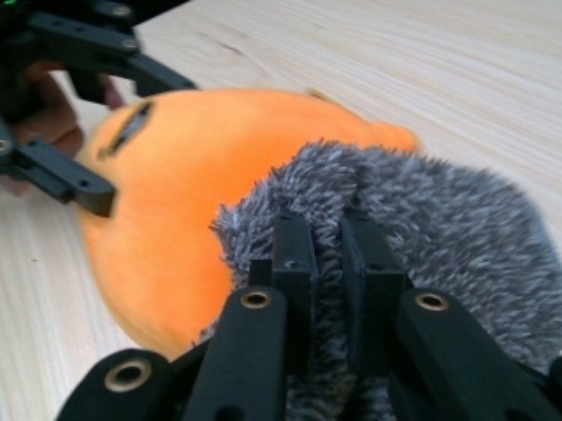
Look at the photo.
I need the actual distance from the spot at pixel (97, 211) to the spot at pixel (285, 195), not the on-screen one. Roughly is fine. 8 centimetres
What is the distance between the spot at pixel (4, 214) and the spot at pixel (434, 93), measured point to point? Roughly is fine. 32 centimetres
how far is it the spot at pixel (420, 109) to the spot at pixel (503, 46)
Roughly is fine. 10 centimetres
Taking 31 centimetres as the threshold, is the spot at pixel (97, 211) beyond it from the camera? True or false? false
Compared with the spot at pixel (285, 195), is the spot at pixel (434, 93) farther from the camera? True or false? true
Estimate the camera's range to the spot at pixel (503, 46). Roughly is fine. 30 centimetres
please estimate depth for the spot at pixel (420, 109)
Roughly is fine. 26 centimetres
